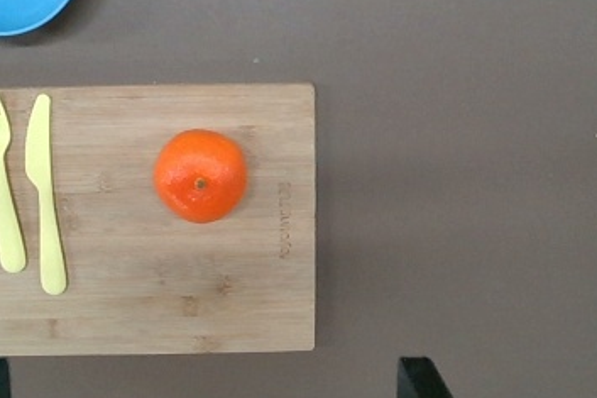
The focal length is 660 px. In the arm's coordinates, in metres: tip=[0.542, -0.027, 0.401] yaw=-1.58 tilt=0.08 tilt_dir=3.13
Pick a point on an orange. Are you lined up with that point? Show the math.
Orange: at (198, 175)
Spot straight below the gripper: (235, 120)
Offset right in the picture ≈ -0.028 m
Offset up in the picture ≈ -0.033 m
Picture right, in the arm's axes = (cos(yaw), sin(yaw)) = (cos(-1.58), sin(-1.58)) = (-0.009, -1.000)
Picture up, in the arm's axes = (-sin(yaw), cos(yaw)) = (1.000, -0.009)
Move = offset right · picture right + offset up · picture up = -0.028 · (-0.009, -1.000) + (-0.033) · (1.000, -0.009) = (-0.033, 0.028) m
New position = tip + move = (0.542, -0.027) + (-0.033, 0.028) = (0.509, 0.001) m
Distance to move = √((-0.033)² + 0.028²) = 0.043 m
Lined up (within 0.02 m)? 0.043 ≥ 0.02, so no
